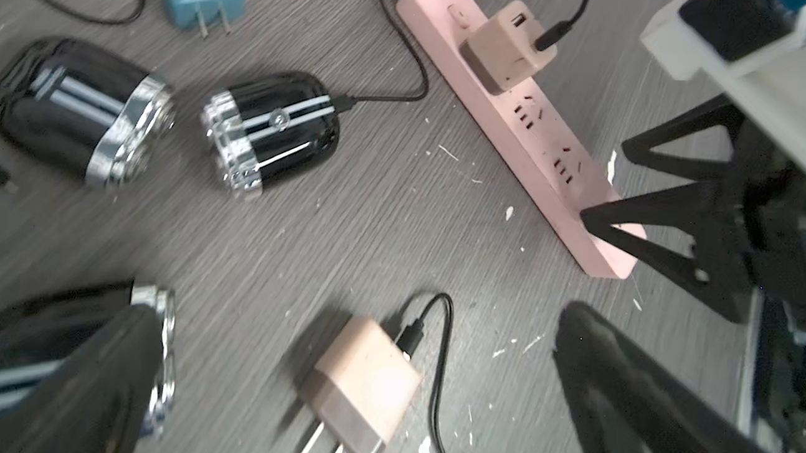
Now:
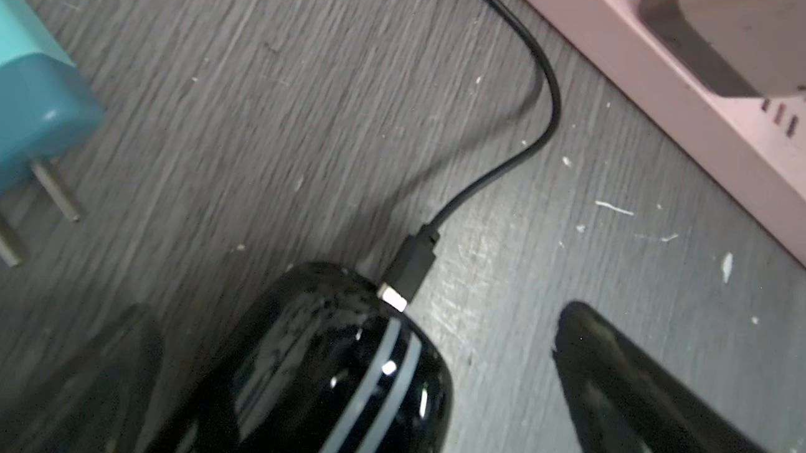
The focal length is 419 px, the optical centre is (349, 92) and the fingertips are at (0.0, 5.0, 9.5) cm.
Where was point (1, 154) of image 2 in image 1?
out of view
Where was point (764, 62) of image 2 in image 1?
[493, 65]
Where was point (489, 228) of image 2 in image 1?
[380, 132]
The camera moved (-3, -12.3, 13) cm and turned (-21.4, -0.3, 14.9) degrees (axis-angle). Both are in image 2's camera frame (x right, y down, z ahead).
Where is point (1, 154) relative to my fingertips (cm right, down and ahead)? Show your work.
Same point in image 1: out of view, so can't triangulate
Estimated depth ≈ 7.9 cm
Right of the camera = (x − centre x) × depth ÷ focal length = (1 − 349) × 7.9 ÷ 419 = -6.6 cm
Down from the camera = (y − centre y) × depth ÷ focal length = (154 − 92) × 7.9 ÷ 419 = 1.2 cm
From the fingertips = (right, down, depth) − fingertips = (-6.6, 1.2, 7.9) − (0.0, 5.0, 9.5) = (-6.6, -3.8, -1.6) cm
Between the fingers? no
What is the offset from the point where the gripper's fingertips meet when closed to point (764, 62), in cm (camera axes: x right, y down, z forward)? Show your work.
Same point in image 1: (493, 65)
Lens distortion: small
Corrected for the turn = (493, 65) rotated by (21.4, 0.3, -14.9) degrees = (478, -146)
Disparity in x = 478 − 764 = -286 px
Pixels from centre = 478 − 349 = 129 px
Depth = (focal length × move right − pixels from centre × move ahead) ÷ disparity = (419 × (-3) − 129 × 13) ÷ (-286) = (-1257 − 1677) ÷ (-286) = -2934 ÷ (-286) = 10.3 cm
Right of the camera = (x − centre x) × depth ÷ focal length = (764 − 349) × 10.3 ÷ 419 = 10.2 cm
Down from the camera = (y − centre y) × depth ÷ focal length = (62 − 92) × 10.3 ÷ 419 = -0.7 cm
From the fingertips = (right, down, depth) − fingertips = (10.2, -0.7, 10.3) − (0.0, 5.0, 9.5) = (10.2, -5.7, 0.8) cm
Between the fingers? no
